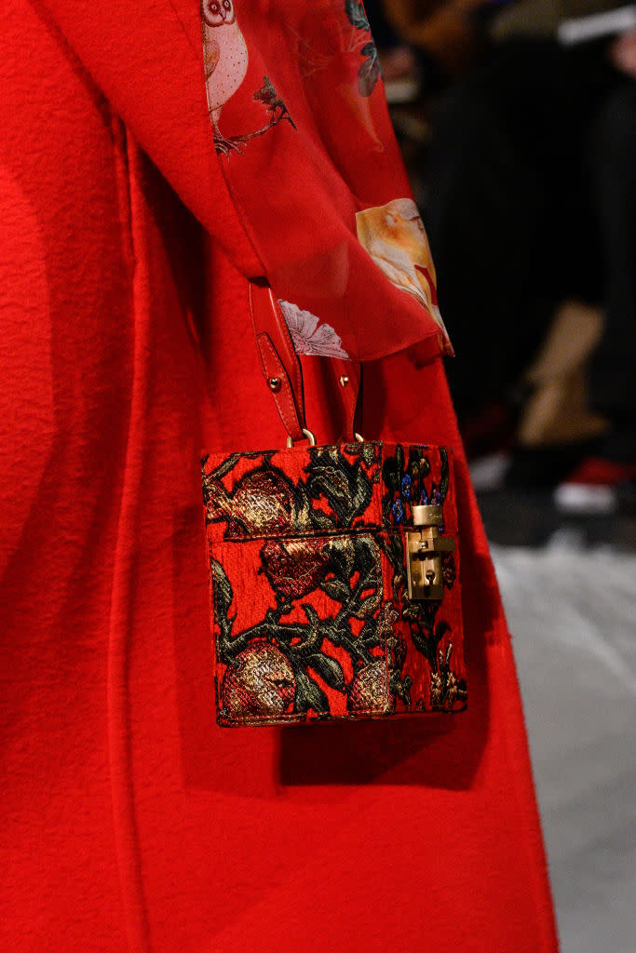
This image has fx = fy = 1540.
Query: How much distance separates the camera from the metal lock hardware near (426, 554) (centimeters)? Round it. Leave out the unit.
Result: 86
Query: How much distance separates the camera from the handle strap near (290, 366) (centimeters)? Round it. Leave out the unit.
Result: 89
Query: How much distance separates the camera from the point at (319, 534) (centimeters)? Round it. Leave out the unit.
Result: 83
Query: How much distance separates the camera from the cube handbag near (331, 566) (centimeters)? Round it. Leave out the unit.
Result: 83
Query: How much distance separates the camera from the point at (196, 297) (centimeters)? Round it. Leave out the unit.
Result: 92
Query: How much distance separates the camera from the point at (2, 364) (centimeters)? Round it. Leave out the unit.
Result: 86
